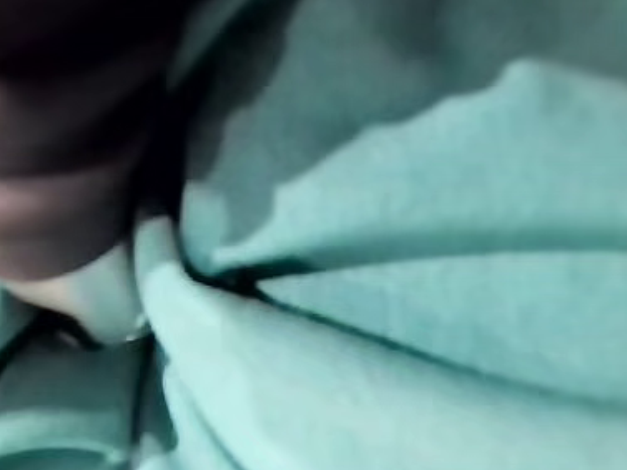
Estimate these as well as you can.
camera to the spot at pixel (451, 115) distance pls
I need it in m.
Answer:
0.067 metres
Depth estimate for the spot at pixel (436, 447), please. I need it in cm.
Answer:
6.1 centimetres
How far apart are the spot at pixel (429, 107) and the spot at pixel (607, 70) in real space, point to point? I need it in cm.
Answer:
2.3 centimetres
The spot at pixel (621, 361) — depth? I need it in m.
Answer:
0.061 metres
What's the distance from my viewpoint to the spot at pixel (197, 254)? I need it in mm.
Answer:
68 millimetres
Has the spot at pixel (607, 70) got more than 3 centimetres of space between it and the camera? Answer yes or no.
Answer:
yes
